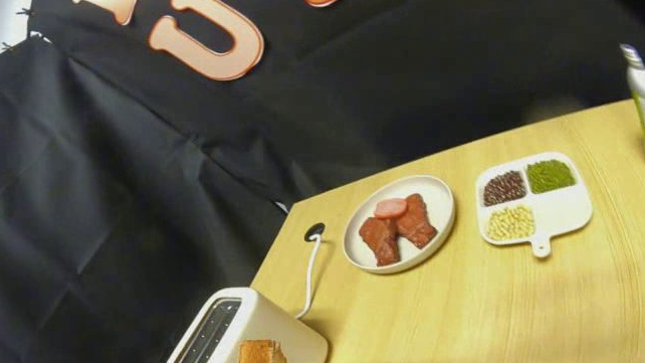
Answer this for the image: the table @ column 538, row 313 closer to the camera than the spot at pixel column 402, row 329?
yes
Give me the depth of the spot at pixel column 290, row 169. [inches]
42.9 in
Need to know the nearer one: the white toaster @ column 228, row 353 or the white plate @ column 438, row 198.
the white toaster
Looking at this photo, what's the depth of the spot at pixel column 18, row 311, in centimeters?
54.1 cm
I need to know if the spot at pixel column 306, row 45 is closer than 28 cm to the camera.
no
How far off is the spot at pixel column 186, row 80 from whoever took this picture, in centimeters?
92.3 cm
